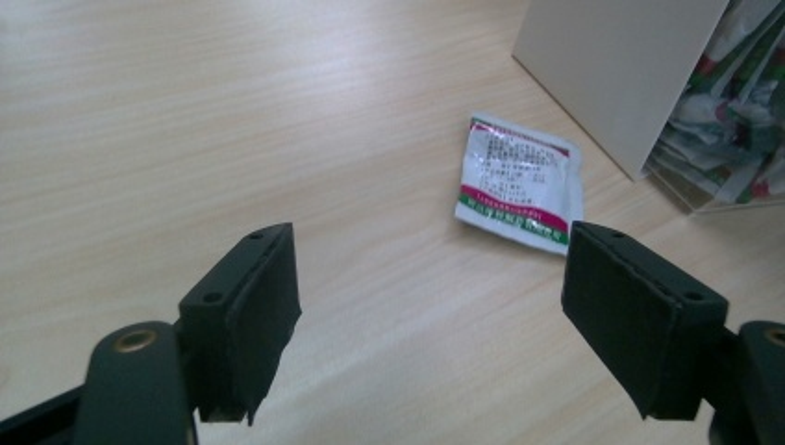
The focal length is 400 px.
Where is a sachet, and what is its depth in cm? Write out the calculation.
Location: (519, 180)
Endpoints: (462, 165), (582, 203)
Span in pixels = sqrt((582 - 462)^2 + (203 - 165)^2) = 126 px
Real span: about 6.8 cm
Distance from the camera = focal length * real span / span in pixels = 400 * 6.8 / 126 = 21.6 cm
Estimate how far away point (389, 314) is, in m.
0.171
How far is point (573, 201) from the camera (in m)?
0.211
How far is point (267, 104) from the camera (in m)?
0.227
